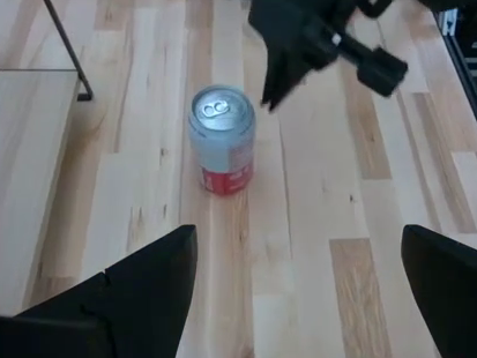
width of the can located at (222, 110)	57 millimeters.
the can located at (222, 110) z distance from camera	328 millimeters.
